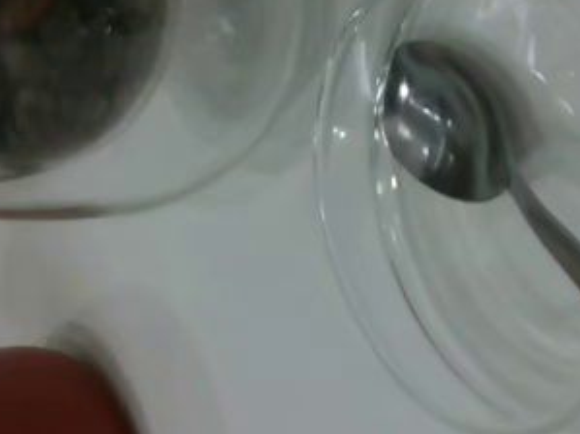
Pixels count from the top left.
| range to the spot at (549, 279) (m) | 0.194 |
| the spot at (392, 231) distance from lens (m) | 0.228 |
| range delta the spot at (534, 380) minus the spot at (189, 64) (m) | -0.068 |
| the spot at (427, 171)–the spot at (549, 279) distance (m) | 0.027 |
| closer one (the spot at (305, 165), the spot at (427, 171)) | spot at (427, 171) |
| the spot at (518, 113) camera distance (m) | 0.190 |
